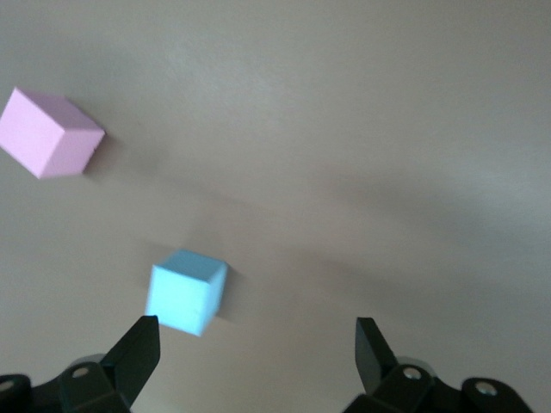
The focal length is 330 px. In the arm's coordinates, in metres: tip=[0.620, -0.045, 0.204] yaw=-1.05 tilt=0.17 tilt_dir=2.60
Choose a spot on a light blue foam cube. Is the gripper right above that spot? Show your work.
Light blue foam cube: at (186, 286)
Spot straight below the gripper: (296, 235)
Offset right in the picture ≈ -0.105 m
Offset up in the picture ≈ -0.041 m
Picture right, in the arm's axes = (cos(yaw), sin(yaw)) = (cos(-1.05), sin(-1.05)) = (0.498, -0.867)
Picture up, in the arm's axes = (-sin(yaw), cos(yaw)) = (0.867, 0.498)
Move = offset right × picture right + offset up × picture up = -0.105 × (0.498, -0.867) + (-0.041) × (0.867, 0.498) = (-0.088, 0.071) m
Goal = tip + move = (0.620, -0.045) + (-0.088, 0.071) = (0.532, 0.026) m
Length of the move = √((-0.088)² + 0.071²) = 0.113 m
Lined up (within 0.02 m)? 0.113 ≥ 0.02, so no
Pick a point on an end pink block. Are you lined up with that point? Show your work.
End pink block: at (46, 133)
Spot straight below the gripper: (296, 235)
Offset right in the picture ≈ -0.237 m
Offset up in the picture ≈ 0.111 m
Picture right, in the arm's axes = (cos(yaw), sin(yaw)) = (cos(-1.05), sin(-1.05)) = (0.498, -0.867)
Picture up, in the arm's axes = (-sin(yaw), cos(yaw)) = (0.867, 0.498)
Move = offset right × picture right + offset up × picture up = -0.237 × (0.498, -0.867) + 0.111 × (0.867, 0.498) = (-0.022, 0.261) m
Goal = tip + move = (0.620, -0.045) + (-0.022, 0.261) = (0.598, 0.216) m
Length of the move = √((-0.022)² + 0.261²) = 0.262 m
Lined up (within 0.02 m)? 0.262 ≥ 0.02, so no
